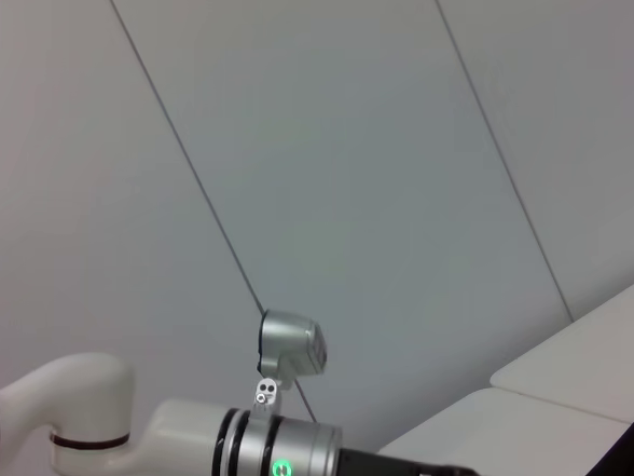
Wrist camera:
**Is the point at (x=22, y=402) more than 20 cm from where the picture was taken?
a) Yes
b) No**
a) Yes

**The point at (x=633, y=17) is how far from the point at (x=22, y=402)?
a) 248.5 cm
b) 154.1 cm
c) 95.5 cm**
c) 95.5 cm

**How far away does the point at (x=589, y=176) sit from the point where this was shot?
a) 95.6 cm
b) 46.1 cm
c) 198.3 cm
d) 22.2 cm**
a) 95.6 cm

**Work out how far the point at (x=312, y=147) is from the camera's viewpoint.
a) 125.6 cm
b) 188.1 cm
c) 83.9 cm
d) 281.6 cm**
c) 83.9 cm

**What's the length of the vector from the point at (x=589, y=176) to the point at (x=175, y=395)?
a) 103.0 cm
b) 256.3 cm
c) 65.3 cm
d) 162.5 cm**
c) 65.3 cm

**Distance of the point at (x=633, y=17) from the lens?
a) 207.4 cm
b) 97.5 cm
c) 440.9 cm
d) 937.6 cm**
b) 97.5 cm

